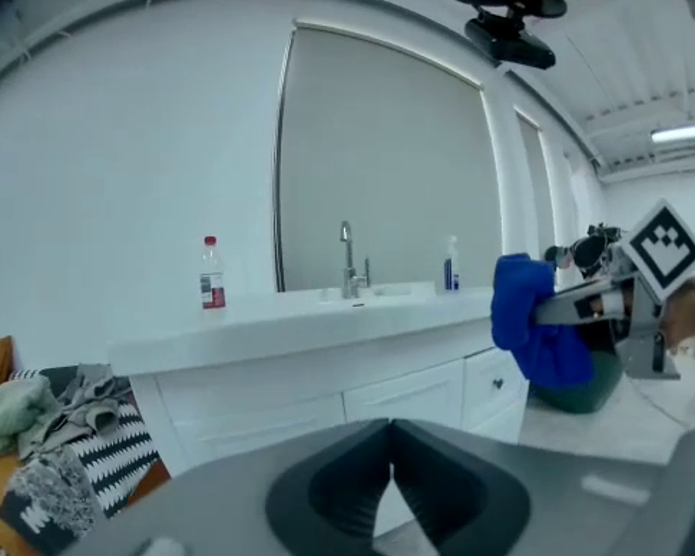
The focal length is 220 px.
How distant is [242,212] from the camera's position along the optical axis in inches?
30.52

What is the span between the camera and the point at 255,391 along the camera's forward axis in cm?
29.8

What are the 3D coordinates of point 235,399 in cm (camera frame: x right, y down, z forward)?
(-17.8, 17.9, 28.8)

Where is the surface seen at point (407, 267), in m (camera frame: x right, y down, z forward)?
(0.313, -0.061, 1.105)

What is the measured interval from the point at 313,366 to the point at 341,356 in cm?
4.9

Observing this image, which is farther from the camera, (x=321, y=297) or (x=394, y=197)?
(x=394, y=197)

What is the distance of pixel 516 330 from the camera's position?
0.607 feet

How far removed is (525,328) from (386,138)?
124.2 centimetres

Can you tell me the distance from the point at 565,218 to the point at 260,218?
277.7cm

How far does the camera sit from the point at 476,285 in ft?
4.11

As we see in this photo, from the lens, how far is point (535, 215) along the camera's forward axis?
1270 mm

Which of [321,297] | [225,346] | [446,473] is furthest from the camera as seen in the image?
[321,297]

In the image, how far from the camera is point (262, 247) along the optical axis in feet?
2.58

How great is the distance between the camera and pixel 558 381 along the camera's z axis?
168mm

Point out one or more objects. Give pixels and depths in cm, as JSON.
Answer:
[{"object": "blue cloth", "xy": [516, 303], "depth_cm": 17.8}]

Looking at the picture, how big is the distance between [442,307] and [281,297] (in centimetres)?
54.6

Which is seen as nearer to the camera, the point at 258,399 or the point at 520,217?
the point at 258,399

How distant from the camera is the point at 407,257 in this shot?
3.634ft
